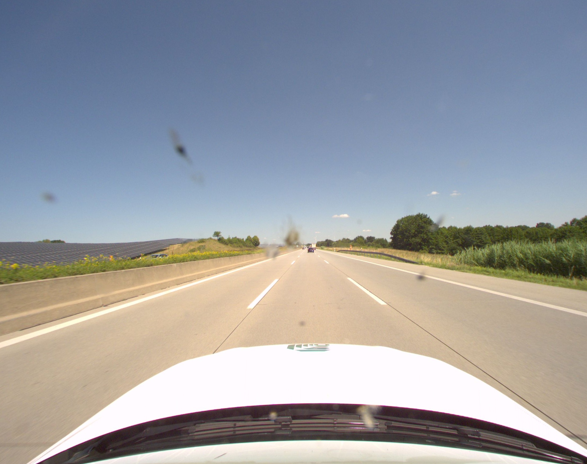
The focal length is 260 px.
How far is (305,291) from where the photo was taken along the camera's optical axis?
8.90 metres

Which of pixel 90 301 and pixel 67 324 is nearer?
pixel 67 324

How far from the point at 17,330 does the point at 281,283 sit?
24.6 ft

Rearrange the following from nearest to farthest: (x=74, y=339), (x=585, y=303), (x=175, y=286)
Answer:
(x=74, y=339) → (x=585, y=303) → (x=175, y=286)

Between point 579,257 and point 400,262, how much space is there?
11704 mm

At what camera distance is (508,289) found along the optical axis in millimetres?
8230

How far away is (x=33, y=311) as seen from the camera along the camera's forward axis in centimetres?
560

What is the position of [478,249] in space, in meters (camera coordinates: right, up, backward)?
(15.06, -1.42, -20.44)

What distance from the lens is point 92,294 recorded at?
23.4ft

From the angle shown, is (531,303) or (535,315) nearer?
(535,315)

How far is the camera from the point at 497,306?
6.04 m

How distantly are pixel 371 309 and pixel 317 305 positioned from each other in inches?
55.2

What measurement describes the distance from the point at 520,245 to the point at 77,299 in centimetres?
2137

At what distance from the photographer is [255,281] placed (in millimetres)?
11758

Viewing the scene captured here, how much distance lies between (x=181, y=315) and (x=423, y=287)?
7825 mm

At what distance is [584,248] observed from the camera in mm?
11333

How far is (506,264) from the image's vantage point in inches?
636

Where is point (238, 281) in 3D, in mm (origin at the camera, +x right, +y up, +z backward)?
(-2517, -2255, -12009)

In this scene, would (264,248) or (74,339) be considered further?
(264,248)

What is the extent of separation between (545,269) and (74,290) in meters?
20.5

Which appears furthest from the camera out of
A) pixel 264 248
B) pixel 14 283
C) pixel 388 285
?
pixel 264 248

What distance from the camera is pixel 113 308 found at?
22.6 ft

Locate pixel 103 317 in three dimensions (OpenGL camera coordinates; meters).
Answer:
(-4.32, -1.92, -6.03)
